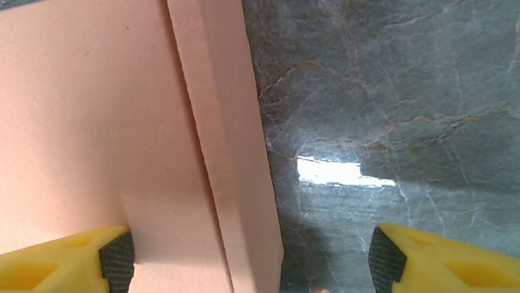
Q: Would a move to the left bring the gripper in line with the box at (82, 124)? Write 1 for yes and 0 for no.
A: 1
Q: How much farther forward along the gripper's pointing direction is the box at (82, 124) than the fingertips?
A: Still 0.3 in.
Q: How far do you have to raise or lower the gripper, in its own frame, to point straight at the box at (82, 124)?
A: It's 1.3 in up in the gripper's frame.
